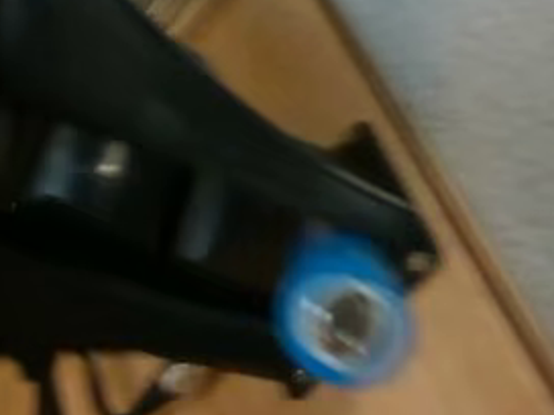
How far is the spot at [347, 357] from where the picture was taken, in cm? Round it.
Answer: 21 centimeters.
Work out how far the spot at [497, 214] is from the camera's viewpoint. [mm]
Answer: 451 millimeters.
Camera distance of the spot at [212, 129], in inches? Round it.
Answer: 8 inches.
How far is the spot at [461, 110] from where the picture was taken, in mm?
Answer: 477 millimeters.
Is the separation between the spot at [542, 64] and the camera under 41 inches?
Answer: Yes.
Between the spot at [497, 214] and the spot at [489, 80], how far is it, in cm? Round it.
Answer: 6 centimeters.
